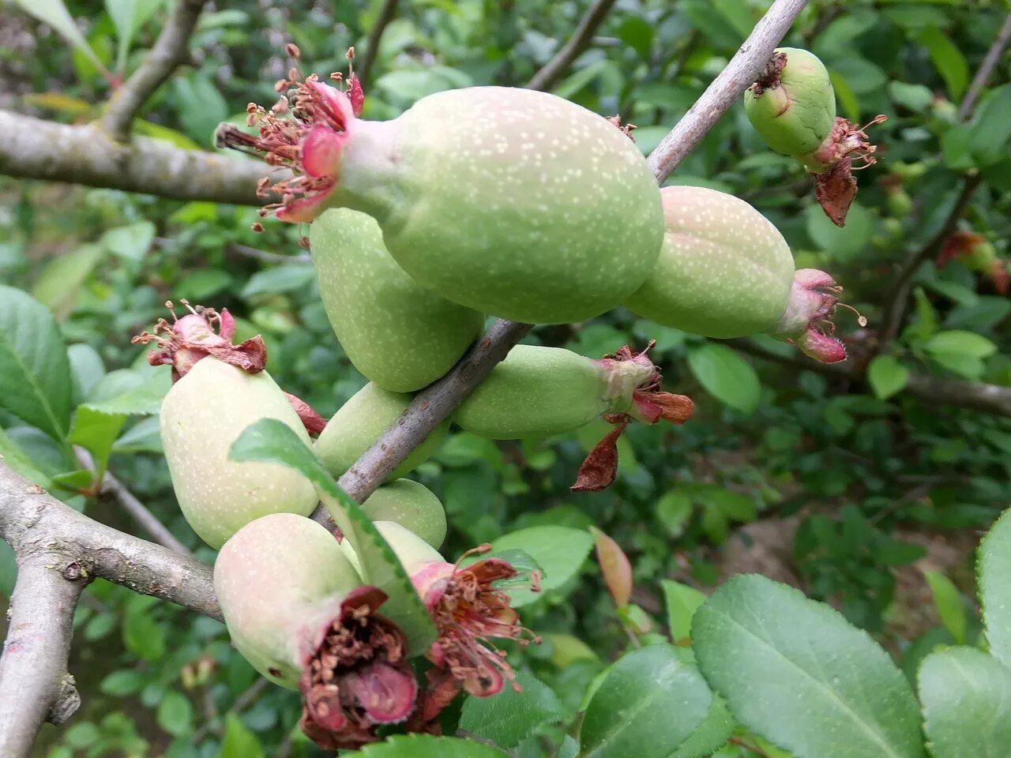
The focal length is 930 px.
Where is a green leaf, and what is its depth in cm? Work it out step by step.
Location: (347, 522)
Edge pixels: (259, 421), (435, 637)
Apparent size = √((435 − 259)² + (637 − 421)²) = 279 px
True size ≈ 2.8 cm
Depth = focal length × true size / apparent size = 930 × 2.8 / 279 = 9.3 cm
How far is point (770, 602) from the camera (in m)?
0.120
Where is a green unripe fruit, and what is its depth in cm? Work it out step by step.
Location: (479, 195)
Edge pixels: (223, 129), (657, 244)
Apparent size = √((657 − 223)² + (244 − 129)²) = 449 px
True size ≈ 4.9 cm
Depth = focal length × true size / apparent size = 930 × 4.9 / 449 = 10.1 cm
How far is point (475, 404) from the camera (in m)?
0.130
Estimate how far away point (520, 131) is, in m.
0.100
